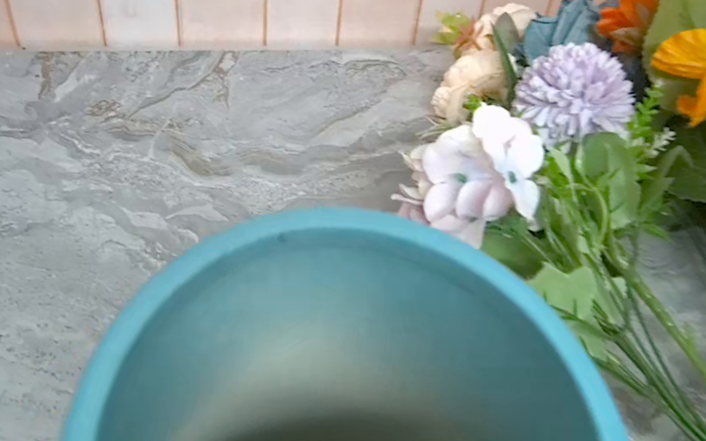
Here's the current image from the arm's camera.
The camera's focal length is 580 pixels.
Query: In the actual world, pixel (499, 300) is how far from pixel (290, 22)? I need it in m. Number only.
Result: 0.48
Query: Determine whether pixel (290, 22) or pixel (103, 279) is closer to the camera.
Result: pixel (103, 279)
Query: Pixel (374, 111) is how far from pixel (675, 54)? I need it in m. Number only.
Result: 0.21
